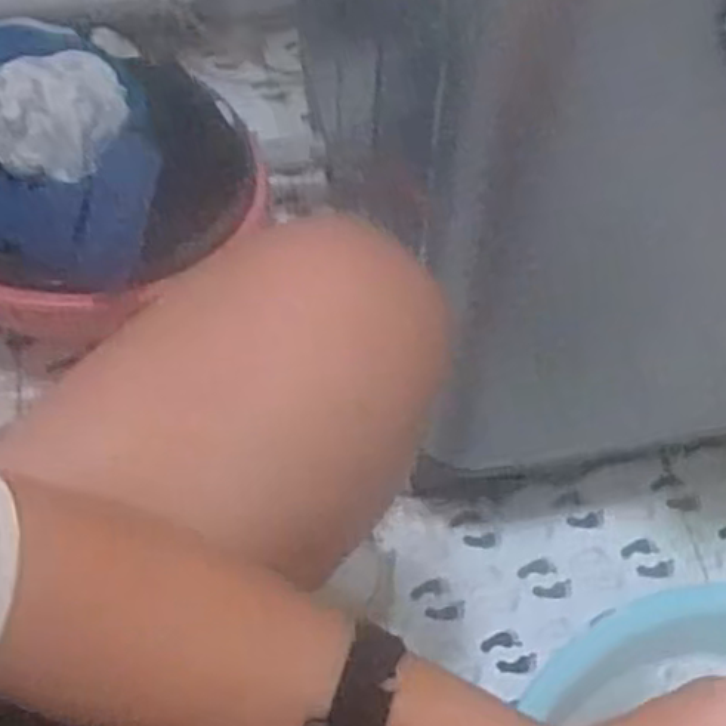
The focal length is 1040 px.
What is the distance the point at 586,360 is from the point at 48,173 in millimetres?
465

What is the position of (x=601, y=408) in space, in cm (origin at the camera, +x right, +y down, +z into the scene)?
(20.4, 3.9, 87.6)

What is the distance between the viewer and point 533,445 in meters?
0.902

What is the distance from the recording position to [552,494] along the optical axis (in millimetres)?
950

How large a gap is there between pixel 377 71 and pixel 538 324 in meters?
0.511

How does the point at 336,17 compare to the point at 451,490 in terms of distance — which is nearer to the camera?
the point at 451,490

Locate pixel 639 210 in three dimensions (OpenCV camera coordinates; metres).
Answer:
(0.209, -0.115, 0.780)

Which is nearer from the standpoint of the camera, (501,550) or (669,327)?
(669,327)

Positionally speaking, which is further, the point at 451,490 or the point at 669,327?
the point at 451,490

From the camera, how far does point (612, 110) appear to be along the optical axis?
74.2cm

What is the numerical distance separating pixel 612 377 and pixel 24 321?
51.2 cm

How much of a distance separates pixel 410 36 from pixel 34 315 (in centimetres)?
55.7

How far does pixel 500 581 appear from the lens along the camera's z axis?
91.4 centimetres

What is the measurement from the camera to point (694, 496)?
0.950m

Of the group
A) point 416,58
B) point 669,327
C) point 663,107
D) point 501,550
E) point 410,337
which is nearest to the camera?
point 410,337

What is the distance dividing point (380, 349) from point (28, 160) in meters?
0.518

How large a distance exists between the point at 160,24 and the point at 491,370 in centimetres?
62.1

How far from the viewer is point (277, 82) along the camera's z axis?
4.070 feet

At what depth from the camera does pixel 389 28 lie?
1.214 m

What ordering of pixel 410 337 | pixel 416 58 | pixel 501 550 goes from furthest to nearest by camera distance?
1. pixel 416 58
2. pixel 501 550
3. pixel 410 337

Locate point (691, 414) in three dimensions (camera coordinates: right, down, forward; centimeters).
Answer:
(27.6, 4.3, 85.6)

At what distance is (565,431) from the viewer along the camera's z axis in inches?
35.09

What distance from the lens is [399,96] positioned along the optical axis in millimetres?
1241
